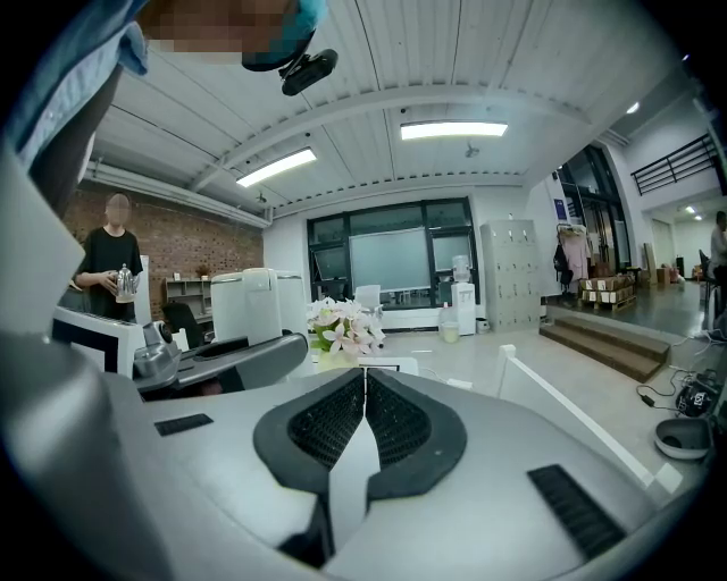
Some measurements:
The point at (369, 246) appears at a camera distance of 3.51 m.
From the point at (372, 303) to the point at (397, 261) it is 1.21 m.
Going straight from the point at (431, 183) to the point at (410, 165) covers 0.59 m.
Of the point at (489, 384) and the point at (372, 303), the lower depth value goes to the point at (489, 384).
From the viewpoint of this photo, the point at (410, 165) is 2.48 m away.
The range from the camera to the point at (397, 261) is 3.39 m.
